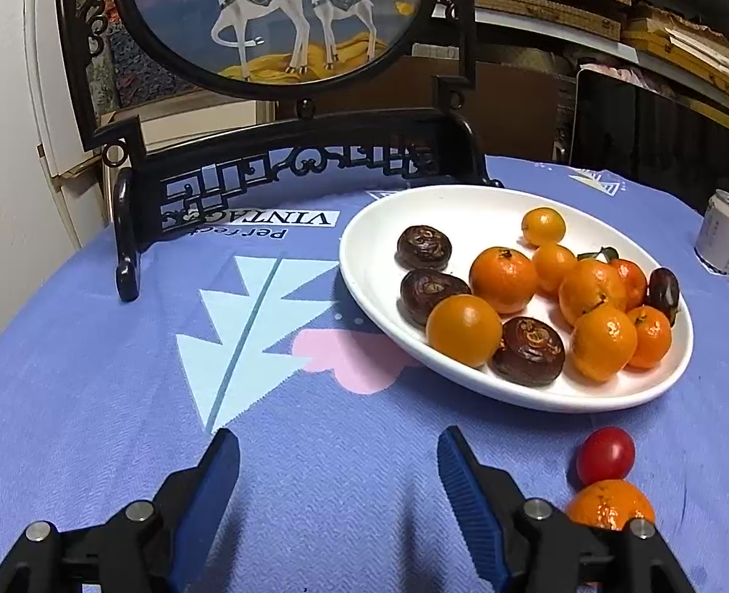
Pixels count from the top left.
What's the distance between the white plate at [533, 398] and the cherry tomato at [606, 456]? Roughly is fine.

5 centimeters.

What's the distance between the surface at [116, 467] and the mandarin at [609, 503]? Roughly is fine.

22 centimeters.

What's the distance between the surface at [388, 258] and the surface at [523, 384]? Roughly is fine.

13 centimeters.

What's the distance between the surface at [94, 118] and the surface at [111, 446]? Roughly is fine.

27 centimeters.

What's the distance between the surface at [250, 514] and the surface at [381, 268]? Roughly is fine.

18 centimeters.

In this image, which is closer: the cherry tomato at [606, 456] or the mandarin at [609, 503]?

The mandarin.

